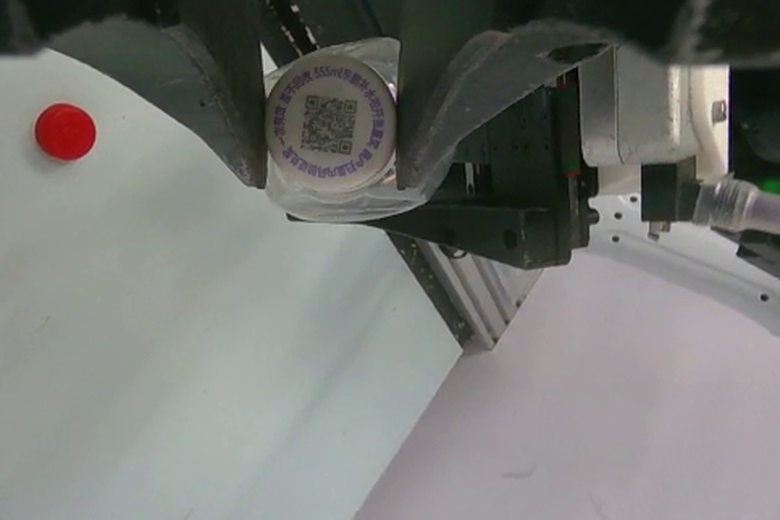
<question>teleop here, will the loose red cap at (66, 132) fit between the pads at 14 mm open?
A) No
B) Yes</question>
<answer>A) No</answer>
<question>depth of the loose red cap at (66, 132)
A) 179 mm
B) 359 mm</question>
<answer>B) 359 mm</answer>
